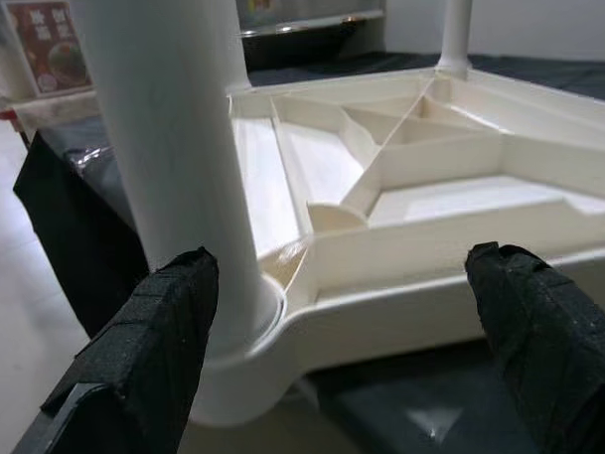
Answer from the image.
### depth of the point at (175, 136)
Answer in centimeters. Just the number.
11.7

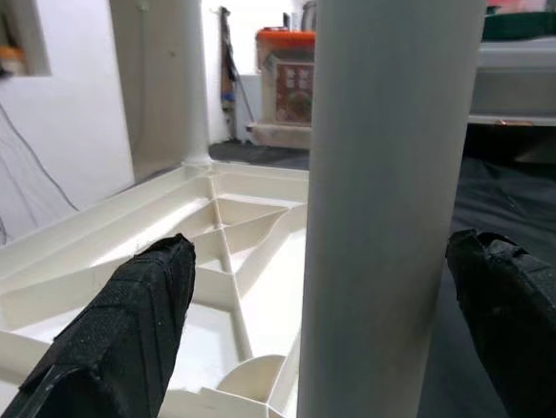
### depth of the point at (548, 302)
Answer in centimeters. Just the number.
6.6

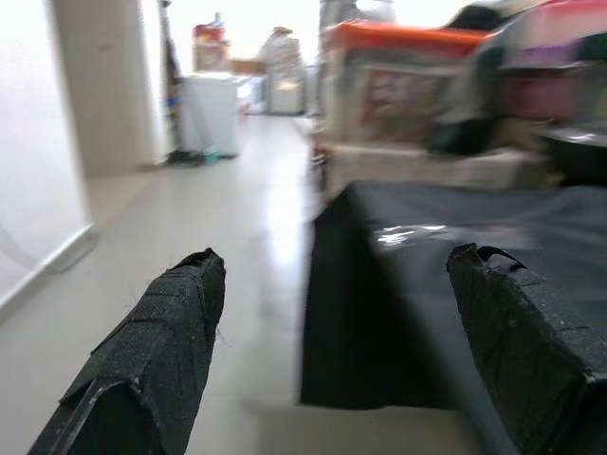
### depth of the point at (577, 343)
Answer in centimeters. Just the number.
6.2

